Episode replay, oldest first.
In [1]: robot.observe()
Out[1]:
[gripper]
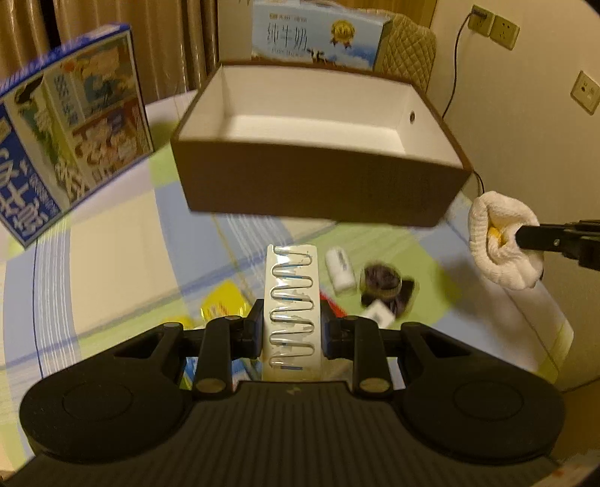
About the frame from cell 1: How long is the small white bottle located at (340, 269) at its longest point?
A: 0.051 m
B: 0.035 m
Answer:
A
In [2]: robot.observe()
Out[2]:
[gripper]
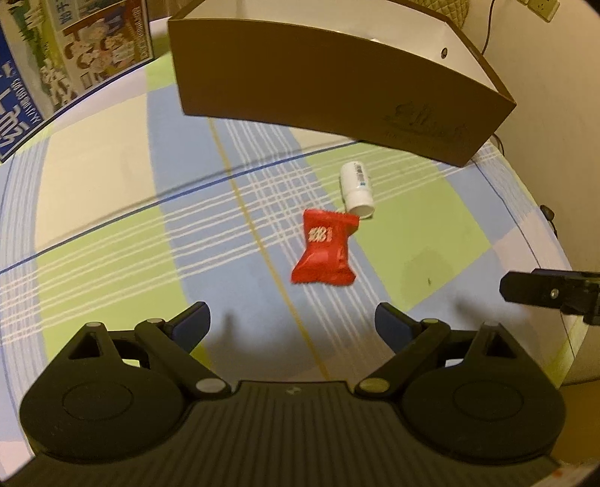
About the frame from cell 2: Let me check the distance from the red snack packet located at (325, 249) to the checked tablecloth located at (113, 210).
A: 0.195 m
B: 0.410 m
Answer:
A
